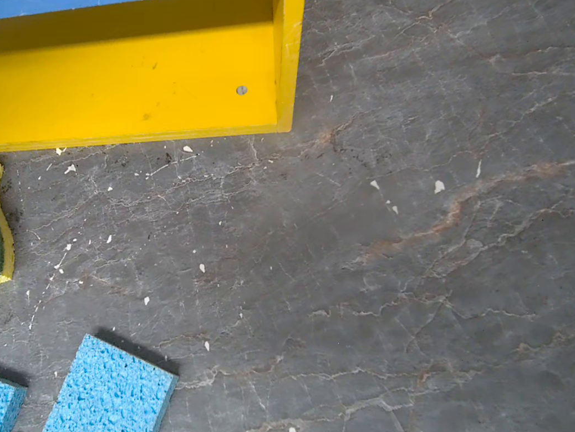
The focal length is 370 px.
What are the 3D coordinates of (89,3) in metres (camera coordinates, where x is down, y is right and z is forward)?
(-0.116, -0.116, 0.206)

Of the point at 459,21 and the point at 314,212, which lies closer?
the point at 314,212

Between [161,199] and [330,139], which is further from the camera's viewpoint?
[330,139]

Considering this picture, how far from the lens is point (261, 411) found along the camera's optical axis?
0.26 metres

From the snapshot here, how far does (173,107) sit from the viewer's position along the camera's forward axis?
13.00 inches

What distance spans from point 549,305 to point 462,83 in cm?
17.9

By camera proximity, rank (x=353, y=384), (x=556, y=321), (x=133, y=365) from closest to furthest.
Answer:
(x=133, y=365) < (x=353, y=384) < (x=556, y=321)

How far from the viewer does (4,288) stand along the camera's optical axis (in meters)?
0.27

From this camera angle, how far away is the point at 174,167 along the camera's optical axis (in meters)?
0.32

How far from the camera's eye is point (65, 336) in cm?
26.3

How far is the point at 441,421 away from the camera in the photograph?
0.861 ft

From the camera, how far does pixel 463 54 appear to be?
37.2 centimetres

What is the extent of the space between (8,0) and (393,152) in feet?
0.95

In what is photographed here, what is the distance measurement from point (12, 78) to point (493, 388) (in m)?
0.48

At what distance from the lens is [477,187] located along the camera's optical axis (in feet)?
1.07

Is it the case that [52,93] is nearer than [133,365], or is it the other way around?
[133,365]

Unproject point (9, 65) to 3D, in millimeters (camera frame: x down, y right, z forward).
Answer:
(-144, -283, 340)

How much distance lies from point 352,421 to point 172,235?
185mm

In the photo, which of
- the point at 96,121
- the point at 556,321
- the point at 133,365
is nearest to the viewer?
the point at 133,365

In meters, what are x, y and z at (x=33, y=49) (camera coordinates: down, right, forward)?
(-0.160, -0.261, 0.348)

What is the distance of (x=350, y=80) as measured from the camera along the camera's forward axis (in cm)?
36.0

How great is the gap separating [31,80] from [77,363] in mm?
265

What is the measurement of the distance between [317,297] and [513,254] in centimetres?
14.3
